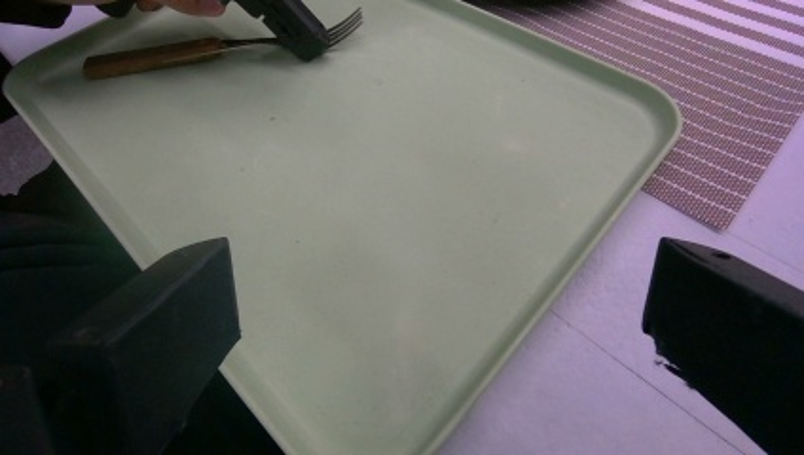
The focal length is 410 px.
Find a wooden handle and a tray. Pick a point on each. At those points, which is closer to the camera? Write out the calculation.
Wooden handle: at (110, 65), depth ≈ 29.1 cm
Tray: at (414, 171), depth ≈ 22.9 cm
Compare the depths: 22.9 < 29.1
Answer: tray
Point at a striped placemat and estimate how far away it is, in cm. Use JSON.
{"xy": [715, 50], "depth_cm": 27.1}
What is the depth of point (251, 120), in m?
0.26
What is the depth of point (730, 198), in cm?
21.0
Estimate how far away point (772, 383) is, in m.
0.06
